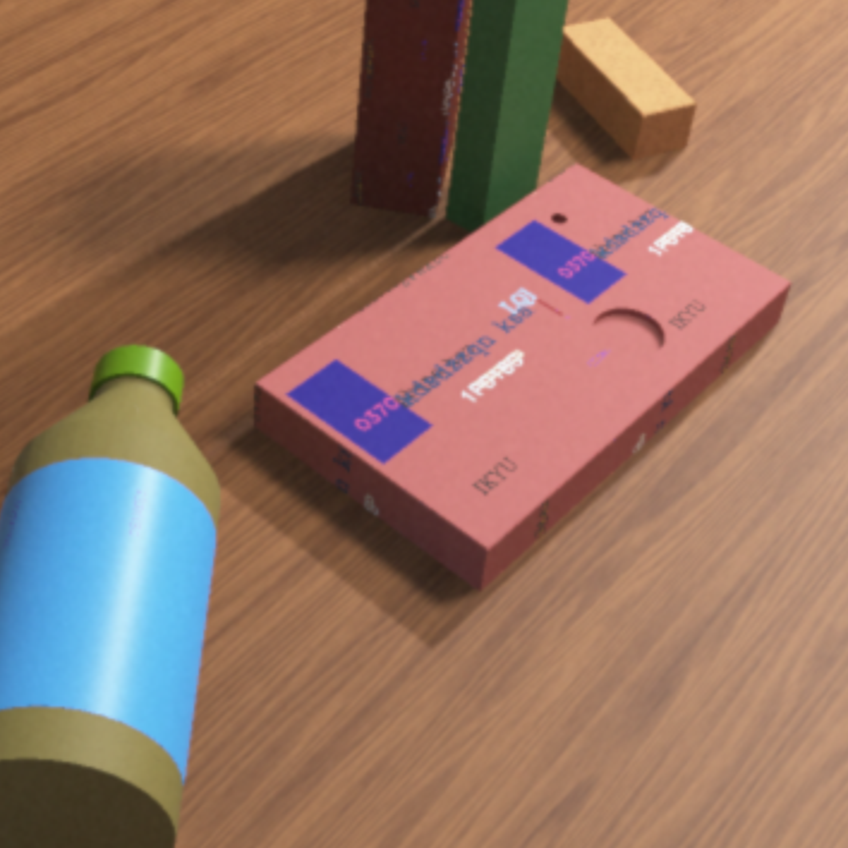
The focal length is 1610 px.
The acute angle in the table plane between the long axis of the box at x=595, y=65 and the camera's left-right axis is 64°.
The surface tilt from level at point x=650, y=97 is 0°.
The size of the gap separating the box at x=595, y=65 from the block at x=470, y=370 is 4.5 cm.
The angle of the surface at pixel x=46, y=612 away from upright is 78°.
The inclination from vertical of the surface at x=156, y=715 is 39°.
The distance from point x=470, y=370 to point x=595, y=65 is 20.8 cm.
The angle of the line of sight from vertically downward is 44°.
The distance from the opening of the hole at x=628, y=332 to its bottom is 0.3 cm.
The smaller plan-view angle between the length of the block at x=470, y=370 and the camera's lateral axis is 49°.
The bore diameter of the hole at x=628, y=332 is 2.7 cm.
